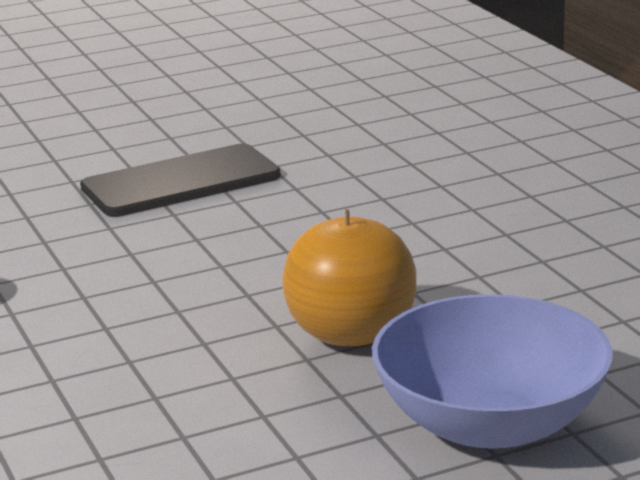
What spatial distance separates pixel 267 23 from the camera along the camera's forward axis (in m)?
1.632

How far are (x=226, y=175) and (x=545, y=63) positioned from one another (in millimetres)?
375

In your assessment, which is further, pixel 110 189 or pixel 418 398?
pixel 110 189

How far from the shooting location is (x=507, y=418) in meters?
0.868

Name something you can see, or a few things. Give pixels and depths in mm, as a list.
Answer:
- phone [179,179]: 1261 mm

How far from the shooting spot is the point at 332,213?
3.978ft

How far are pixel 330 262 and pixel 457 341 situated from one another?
8.9cm

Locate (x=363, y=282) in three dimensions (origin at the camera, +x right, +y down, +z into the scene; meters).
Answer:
(0.026, 0.025, 0.984)

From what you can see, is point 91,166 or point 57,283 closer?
point 57,283

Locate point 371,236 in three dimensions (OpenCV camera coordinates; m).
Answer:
(0.031, -0.002, 0.999)

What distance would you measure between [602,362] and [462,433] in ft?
0.317

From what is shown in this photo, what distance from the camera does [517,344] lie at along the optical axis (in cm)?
97.9

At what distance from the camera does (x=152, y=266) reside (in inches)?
45.02

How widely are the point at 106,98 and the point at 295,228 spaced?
0.335 metres

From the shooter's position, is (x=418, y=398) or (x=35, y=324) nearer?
(x=418, y=398)

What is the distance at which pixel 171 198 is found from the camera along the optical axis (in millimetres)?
1235

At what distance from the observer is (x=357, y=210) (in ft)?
3.988

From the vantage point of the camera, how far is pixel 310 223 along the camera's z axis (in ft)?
3.930
